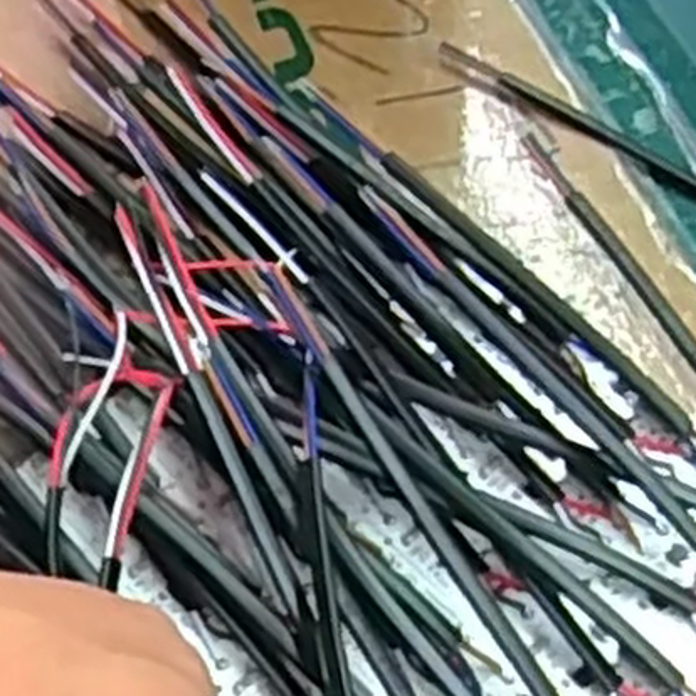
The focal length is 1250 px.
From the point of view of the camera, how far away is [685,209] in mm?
348

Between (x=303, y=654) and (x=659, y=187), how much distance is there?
17.0 centimetres

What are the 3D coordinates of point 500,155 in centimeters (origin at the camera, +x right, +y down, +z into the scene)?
(4.4, -5.6, 36.2)

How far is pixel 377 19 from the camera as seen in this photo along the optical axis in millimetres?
402

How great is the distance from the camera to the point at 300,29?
0.41 m

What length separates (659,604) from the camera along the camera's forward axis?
0.912 ft

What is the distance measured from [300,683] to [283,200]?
128mm

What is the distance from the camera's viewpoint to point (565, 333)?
314mm

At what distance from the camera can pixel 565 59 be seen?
38.6 centimetres

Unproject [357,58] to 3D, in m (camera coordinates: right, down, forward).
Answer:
(0.003, -0.090, 0.395)

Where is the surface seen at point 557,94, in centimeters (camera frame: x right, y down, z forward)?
(6.2, -7.5, 37.1)

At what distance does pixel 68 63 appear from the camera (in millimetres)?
399

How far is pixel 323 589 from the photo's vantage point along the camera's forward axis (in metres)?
0.27

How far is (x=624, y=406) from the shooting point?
0.31 meters
